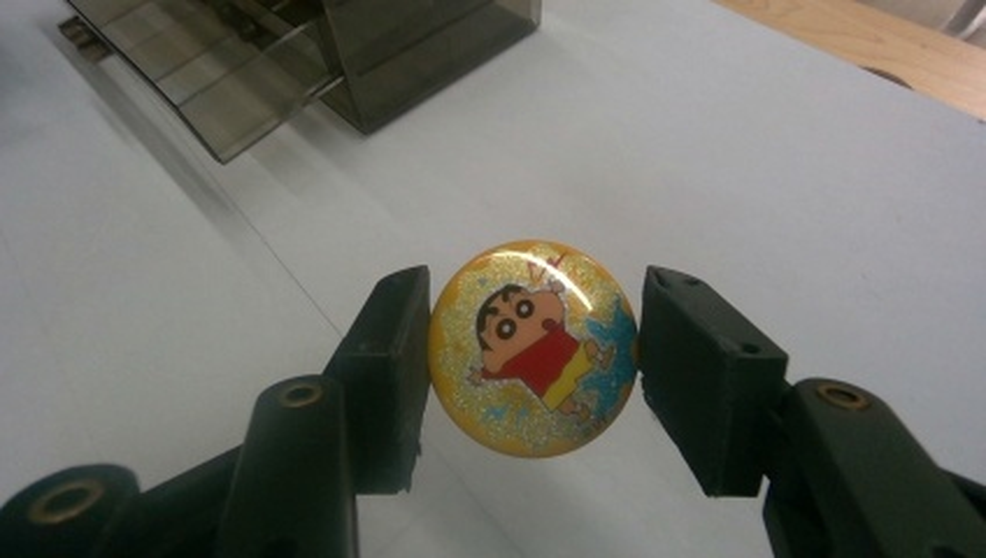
How wide do my fingers need to spread to hold the round badge (cm)?
Answer:
3.6 centimetres wide.
